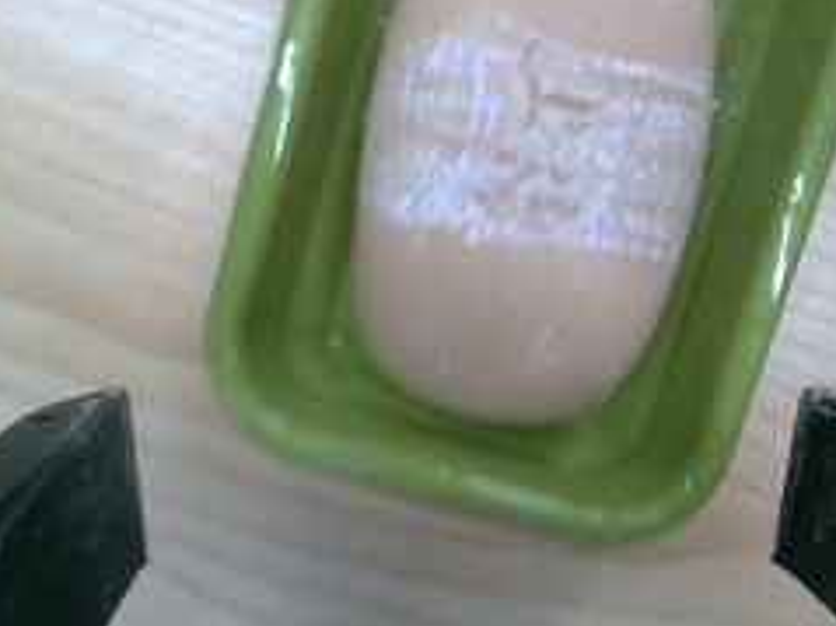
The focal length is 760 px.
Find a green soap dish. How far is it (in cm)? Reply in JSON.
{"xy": [596, 480], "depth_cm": 14.0}
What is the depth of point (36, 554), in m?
0.072
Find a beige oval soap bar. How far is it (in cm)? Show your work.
Location: (540, 110)
Opposite edges: (362, 202), (694, 202)
Size in pixels = 694 - 362 = 332 px
Real size ~ 5.3 cm
Distance from the camera = focal length * real size / size in pixels = 760 * 5.3 / 332 = 12.1 cm
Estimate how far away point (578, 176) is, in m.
0.115
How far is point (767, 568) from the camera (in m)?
0.167
